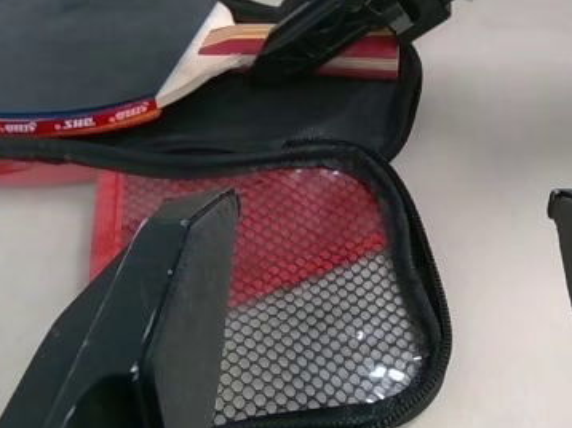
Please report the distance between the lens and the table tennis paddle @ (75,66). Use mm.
309 mm.
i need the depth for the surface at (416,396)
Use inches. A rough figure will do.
8 in.
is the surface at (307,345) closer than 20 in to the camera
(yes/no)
Yes.
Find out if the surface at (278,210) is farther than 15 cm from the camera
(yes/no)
Yes.
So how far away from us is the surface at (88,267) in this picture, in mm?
260 mm.
